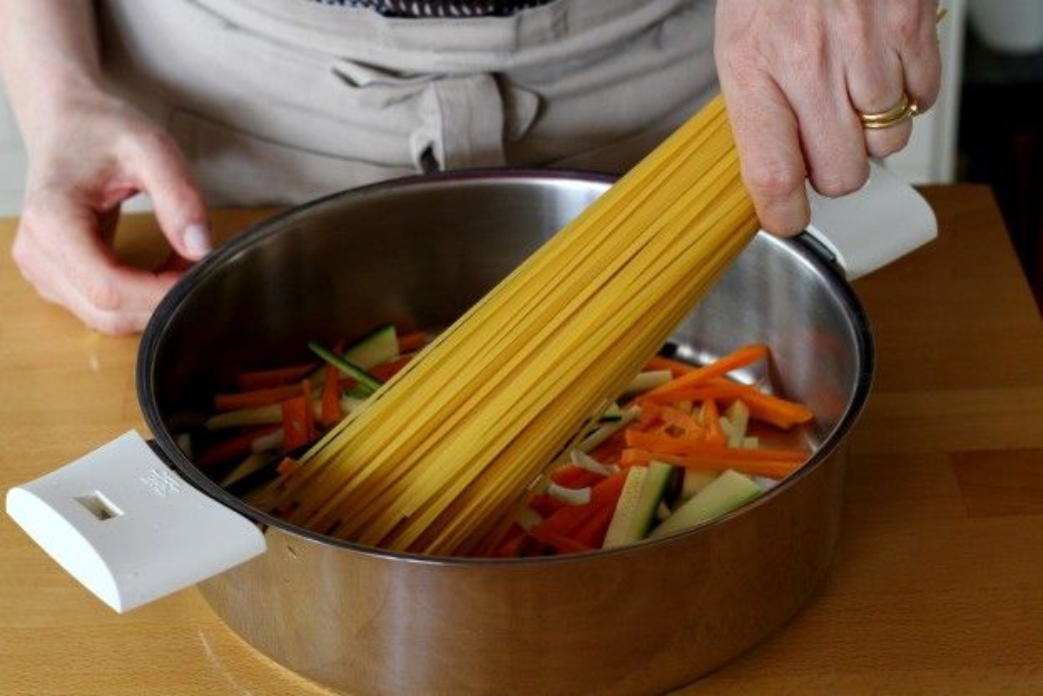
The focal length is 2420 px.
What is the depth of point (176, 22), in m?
0.97
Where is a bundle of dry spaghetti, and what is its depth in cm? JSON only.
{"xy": [529, 358], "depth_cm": 76.7}
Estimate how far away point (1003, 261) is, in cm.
93.2
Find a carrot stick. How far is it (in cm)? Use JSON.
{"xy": [719, 462], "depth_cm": 81.2}
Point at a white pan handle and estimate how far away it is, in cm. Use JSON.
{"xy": [871, 223], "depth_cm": 83.0}
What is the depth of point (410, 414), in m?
0.77
